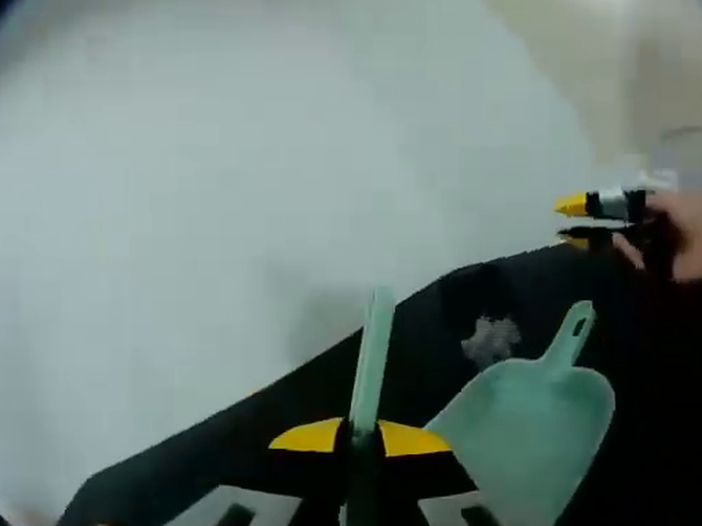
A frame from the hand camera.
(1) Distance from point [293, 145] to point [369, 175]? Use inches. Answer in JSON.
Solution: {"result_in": 9.0}
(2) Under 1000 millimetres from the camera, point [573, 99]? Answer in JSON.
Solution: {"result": true}
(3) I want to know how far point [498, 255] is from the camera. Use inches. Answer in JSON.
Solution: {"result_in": 28.8}
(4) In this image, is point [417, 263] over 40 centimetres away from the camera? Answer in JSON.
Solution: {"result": true}
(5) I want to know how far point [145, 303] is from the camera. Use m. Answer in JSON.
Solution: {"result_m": 0.489}
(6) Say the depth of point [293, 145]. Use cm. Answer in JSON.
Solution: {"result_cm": 70.7}
